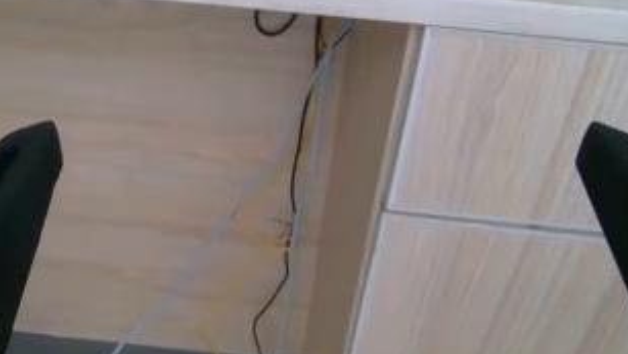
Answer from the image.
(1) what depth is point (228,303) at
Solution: 115cm.
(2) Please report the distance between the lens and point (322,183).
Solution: Around 94cm.
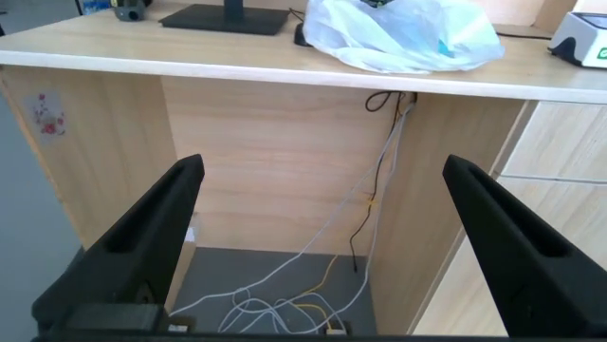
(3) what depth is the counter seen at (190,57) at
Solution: 42cm.
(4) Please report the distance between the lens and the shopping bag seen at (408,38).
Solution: Around 35cm.
